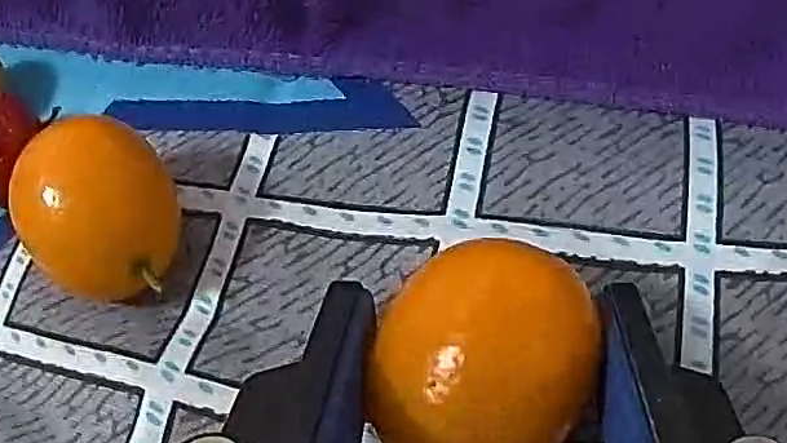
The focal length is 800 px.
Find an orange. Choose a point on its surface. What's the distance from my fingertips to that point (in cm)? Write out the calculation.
Where the fingertips would meet: pixel (487, 324), depth ≈ 12.9 cm
Orange: pixel (483, 358), depth ≈ 9.8 cm
Forward = object depth − fingertip depth = 9.8 − 12.9 = -3.1 cm
Right of the fingertips ≈ -0.1 cm
Down from the fingertips ≈ -0.4 cm
Straight-line distance = √(forward² + right² + down²) = √((-3.1)² + (-0.1)² + (-0.4)²) = 3.1 cm
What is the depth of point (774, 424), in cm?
10.8
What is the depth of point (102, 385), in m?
0.119
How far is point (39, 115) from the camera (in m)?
0.159
